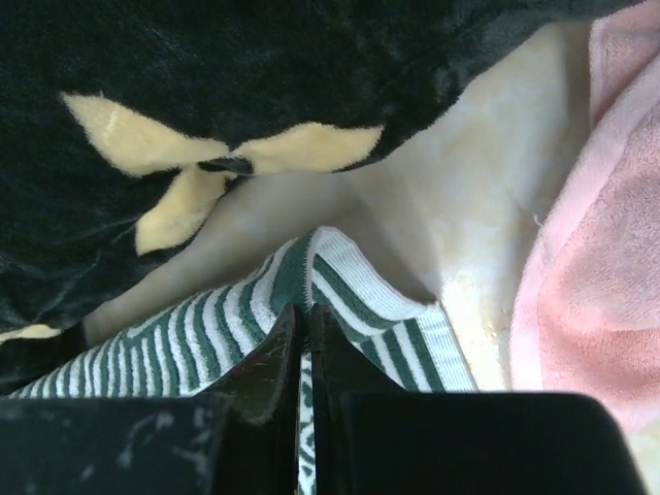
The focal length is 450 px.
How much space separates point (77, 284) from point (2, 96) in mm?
145

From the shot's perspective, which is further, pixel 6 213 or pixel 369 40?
pixel 6 213

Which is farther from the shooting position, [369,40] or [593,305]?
[593,305]

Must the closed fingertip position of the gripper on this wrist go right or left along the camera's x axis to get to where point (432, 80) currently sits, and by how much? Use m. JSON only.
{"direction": "right", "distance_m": 0.048}

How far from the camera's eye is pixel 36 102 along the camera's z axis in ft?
0.47

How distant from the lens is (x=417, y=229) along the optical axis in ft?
0.86

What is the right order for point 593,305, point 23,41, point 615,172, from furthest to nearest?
1. point 593,305
2. point 615,172
3. point 23,41

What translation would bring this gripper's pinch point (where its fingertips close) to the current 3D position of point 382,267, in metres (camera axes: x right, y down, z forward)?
(0.038, -0.009, 0.125)

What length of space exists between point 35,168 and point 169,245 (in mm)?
99

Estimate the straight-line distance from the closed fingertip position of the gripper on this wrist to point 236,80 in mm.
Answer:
83

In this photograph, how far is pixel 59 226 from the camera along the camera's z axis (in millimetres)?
203

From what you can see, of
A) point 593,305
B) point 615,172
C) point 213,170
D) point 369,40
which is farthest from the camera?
point 213,170

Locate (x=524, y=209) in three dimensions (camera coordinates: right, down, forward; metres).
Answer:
(0.104, -0.020, 0.239)

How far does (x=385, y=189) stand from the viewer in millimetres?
265

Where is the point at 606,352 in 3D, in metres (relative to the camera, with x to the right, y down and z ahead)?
(0.141, 0.053, 0.226)

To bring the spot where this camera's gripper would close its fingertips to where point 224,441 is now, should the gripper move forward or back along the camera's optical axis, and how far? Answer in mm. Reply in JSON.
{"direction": "back", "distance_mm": 114}

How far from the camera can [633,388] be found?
0.21 m

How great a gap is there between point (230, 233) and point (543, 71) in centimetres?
21.2

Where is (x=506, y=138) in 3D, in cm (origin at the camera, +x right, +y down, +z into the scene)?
(9.3, -5.7, 23.6)

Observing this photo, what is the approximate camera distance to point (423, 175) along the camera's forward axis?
0.838ft

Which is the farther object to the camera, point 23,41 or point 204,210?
point 204,210

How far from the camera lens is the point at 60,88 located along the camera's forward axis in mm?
141

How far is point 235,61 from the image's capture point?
0.14 meters

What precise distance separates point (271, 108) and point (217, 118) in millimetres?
21

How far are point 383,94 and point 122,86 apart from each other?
0.10 metres

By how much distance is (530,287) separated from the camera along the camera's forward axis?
21.9cm

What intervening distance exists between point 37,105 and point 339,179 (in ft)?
0.54
